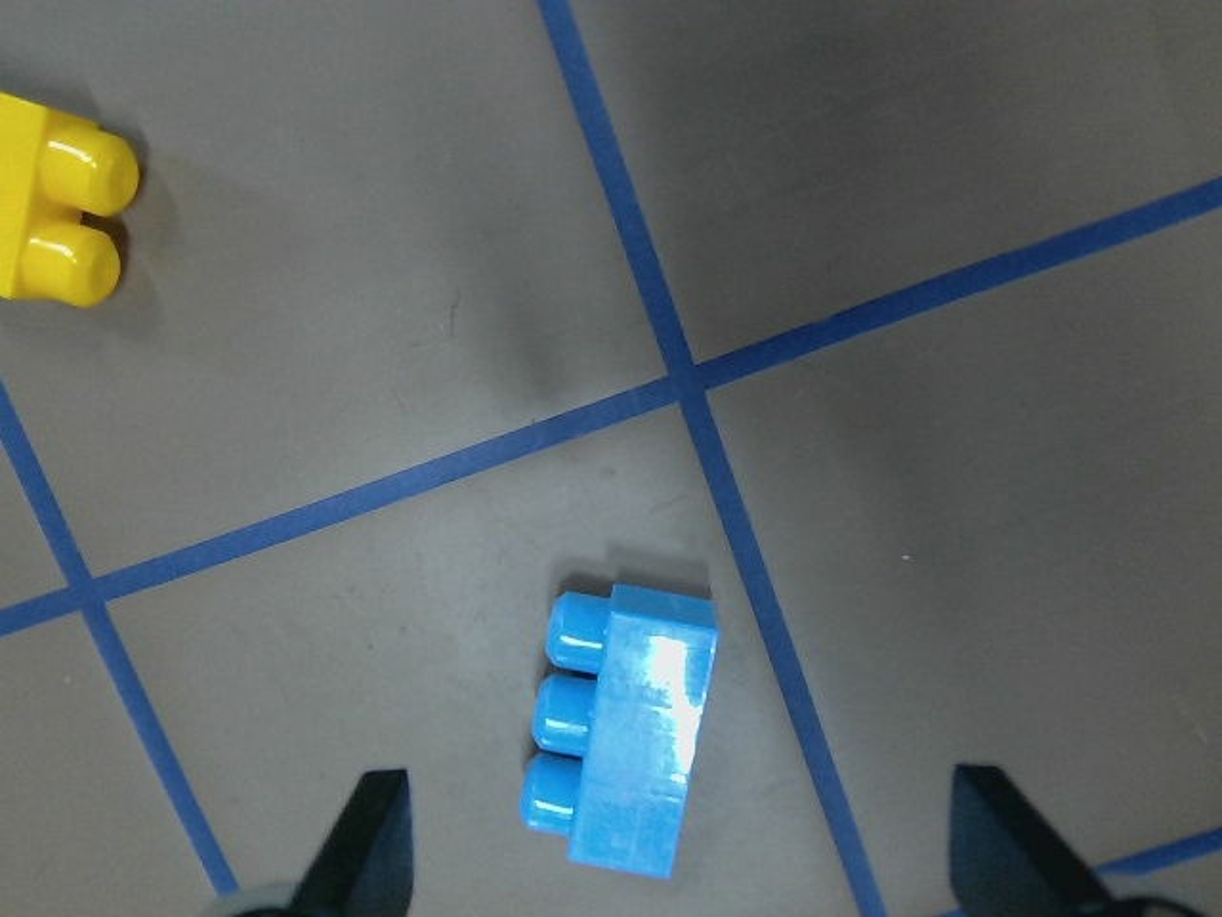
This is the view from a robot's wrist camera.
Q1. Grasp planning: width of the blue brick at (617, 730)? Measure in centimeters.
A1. approximately 5.7 cm

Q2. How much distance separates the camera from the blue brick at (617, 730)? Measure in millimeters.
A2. approximately 308 mm

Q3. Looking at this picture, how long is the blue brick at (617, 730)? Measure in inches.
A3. approximately 3.9 in

